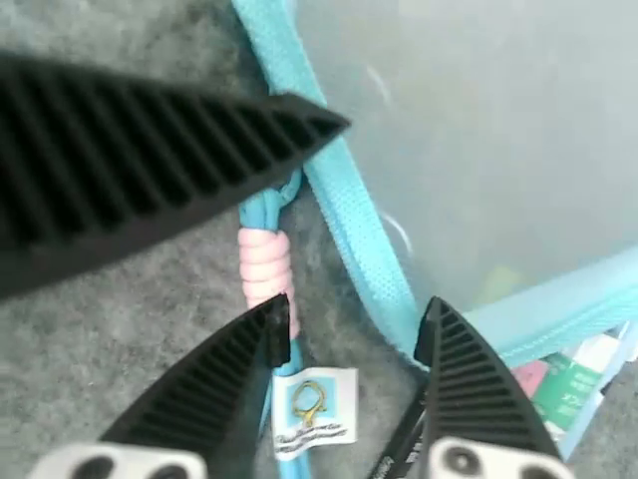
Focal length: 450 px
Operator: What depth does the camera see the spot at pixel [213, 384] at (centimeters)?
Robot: 9.4
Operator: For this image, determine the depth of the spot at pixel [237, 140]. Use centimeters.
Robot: 9.0
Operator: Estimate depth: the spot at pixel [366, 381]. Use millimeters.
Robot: 154
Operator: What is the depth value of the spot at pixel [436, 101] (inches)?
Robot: 5.3
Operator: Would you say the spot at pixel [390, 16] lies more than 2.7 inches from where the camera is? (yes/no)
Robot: Yes.
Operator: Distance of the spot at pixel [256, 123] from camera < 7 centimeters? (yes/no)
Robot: No.
